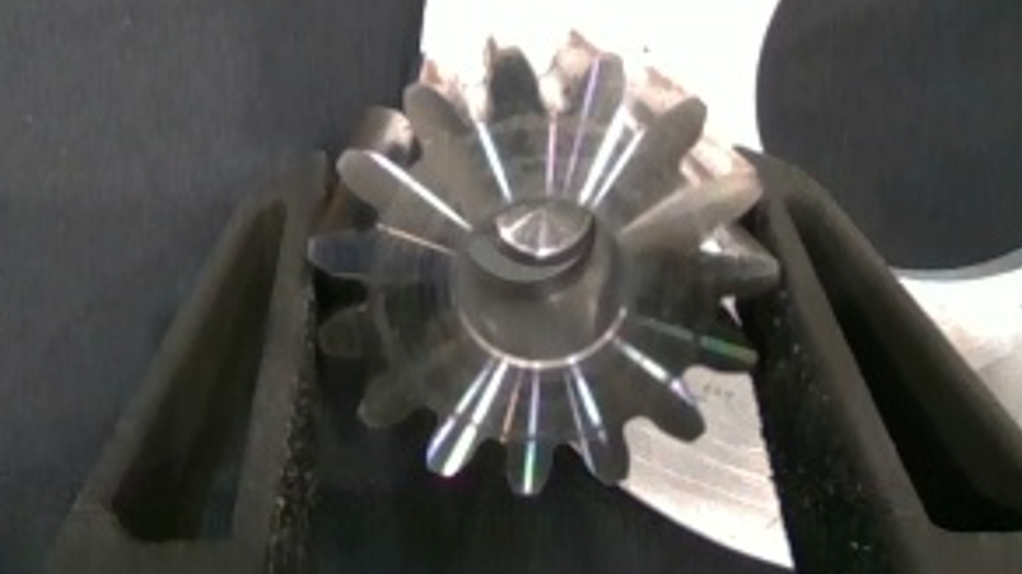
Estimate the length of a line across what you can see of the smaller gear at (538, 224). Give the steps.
Real span: about 3.6 cm
Edges: (517, 51), (567, 446)
Span in pixels = sqrt((567 - 517)^2 + (446 - 51)^2) = 398 px
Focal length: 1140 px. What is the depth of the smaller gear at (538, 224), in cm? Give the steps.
Depth = focal length * real span / span in pixels = 1140 * 3.6 / 398 = 10.3 cm
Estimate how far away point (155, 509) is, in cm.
8.4
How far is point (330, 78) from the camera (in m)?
0.159
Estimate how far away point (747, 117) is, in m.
0.148
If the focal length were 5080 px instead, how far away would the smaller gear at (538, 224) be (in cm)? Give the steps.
Depth = focal length * real span / span in pixels = 5080 * 3.6 / 398 = 45.9 cm
